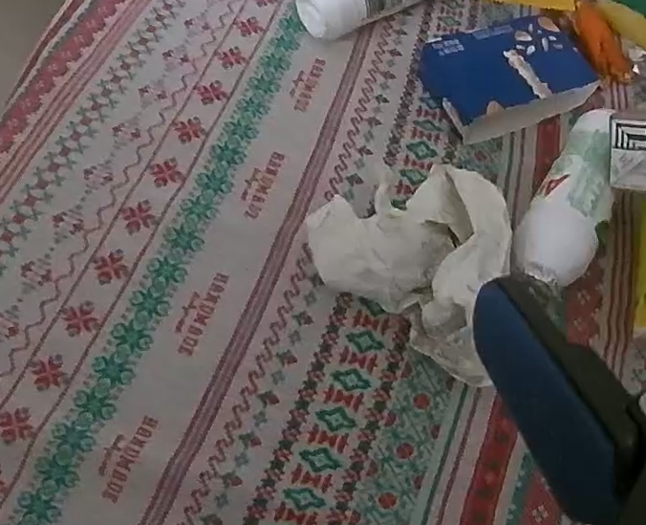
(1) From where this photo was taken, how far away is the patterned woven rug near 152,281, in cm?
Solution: 25.0cm
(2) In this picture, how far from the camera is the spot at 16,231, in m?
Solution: 0.254m
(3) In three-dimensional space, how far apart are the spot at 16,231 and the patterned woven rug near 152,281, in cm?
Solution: 7.4cm
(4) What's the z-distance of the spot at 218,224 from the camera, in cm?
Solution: 26.5cm
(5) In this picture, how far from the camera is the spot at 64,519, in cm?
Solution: 20.0cm
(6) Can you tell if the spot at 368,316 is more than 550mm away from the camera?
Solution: no
